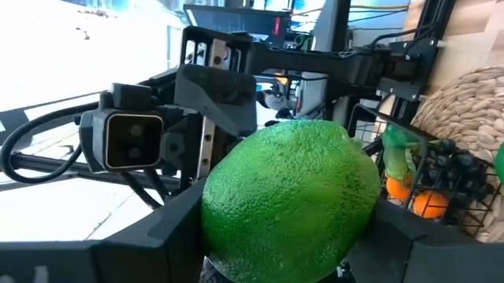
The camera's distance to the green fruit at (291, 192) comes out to 68 mm.
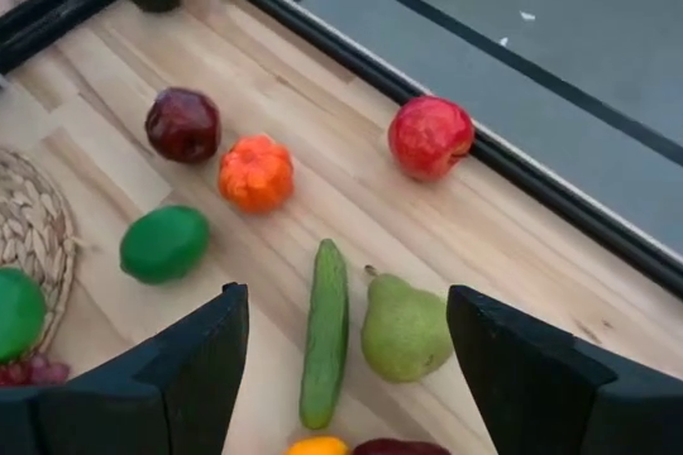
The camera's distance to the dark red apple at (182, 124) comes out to 408 mm.
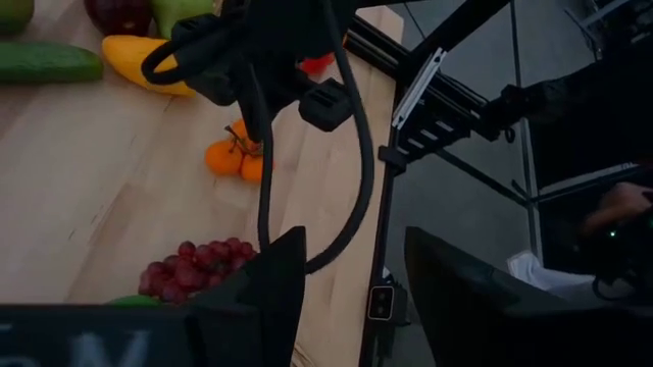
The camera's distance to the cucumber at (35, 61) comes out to 322 mm.
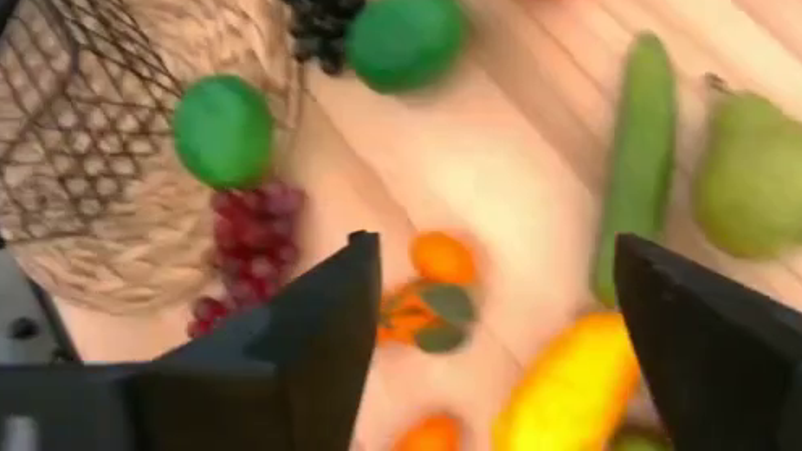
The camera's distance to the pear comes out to 250 mm.
